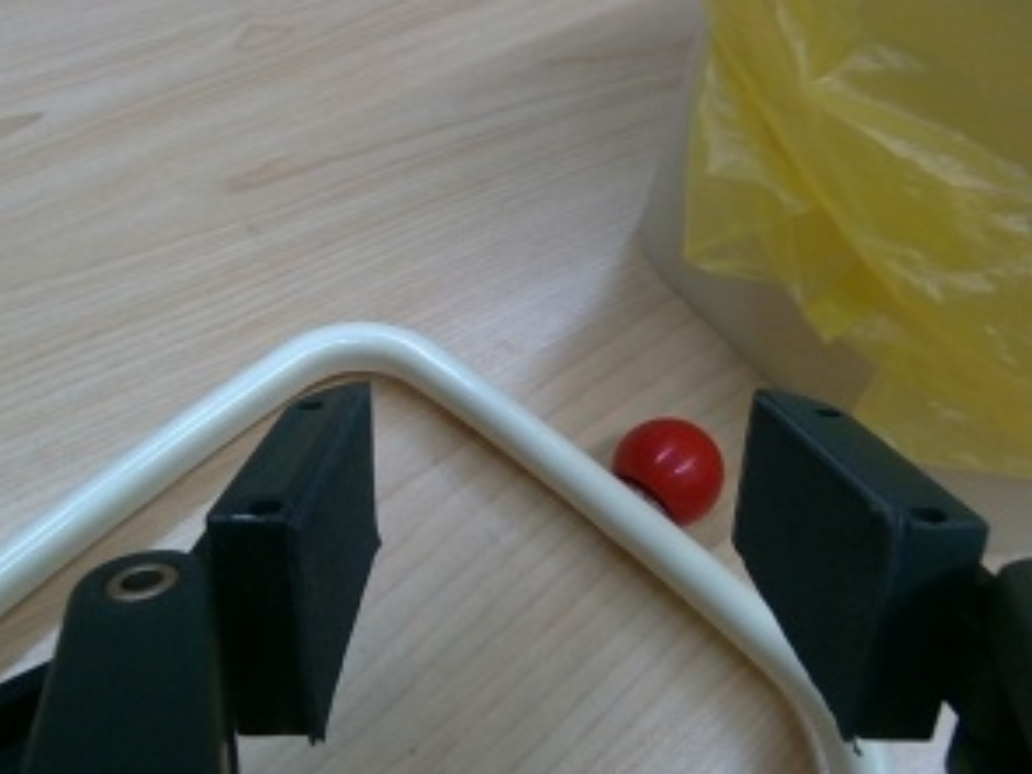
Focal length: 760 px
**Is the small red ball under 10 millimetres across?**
no

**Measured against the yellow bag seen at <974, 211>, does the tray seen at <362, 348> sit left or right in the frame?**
left

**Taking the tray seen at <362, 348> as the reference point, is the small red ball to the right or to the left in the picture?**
right

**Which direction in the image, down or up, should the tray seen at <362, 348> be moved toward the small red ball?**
down

